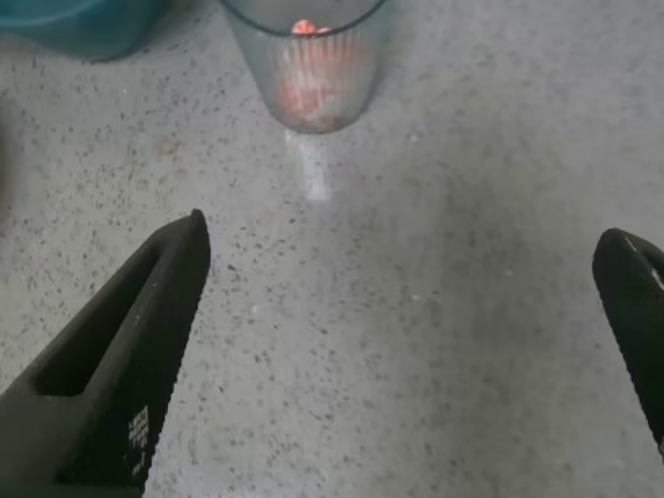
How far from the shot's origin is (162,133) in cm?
32.9

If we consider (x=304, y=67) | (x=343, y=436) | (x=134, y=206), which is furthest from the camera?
(x=134, y=206)

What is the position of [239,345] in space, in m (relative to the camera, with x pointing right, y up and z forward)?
(-0.052, -0.054, 0.297)

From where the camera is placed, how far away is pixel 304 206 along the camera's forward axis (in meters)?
0.316

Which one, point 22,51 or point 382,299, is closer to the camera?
point 382,299

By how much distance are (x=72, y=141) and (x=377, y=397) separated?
9.37 inches

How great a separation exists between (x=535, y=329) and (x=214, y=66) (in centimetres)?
25.2

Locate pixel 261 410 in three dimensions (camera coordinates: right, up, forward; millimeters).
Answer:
(-38, -88, 288)

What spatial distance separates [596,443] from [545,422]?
0.097 ft

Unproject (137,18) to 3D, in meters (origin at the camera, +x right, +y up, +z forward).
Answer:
(-0.110, 0.130, 0.308)

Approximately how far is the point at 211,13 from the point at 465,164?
7.47 inches

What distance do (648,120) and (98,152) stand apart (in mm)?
340

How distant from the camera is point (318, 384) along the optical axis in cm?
29.1

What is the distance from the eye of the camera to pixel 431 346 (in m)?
0.294

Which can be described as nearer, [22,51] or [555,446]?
[555,446]

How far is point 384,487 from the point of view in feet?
0.908

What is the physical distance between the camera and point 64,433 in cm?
7.0

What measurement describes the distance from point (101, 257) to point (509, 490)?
0.262 meters

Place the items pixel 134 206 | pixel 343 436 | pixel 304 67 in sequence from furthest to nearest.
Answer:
1. pixel 134 206
2. pixel 343 436
3. pixel 304 67

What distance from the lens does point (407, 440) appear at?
282mm

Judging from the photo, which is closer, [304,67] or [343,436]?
[304,67]

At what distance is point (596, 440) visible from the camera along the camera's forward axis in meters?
0.279

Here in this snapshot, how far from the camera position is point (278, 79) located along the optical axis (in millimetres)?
268
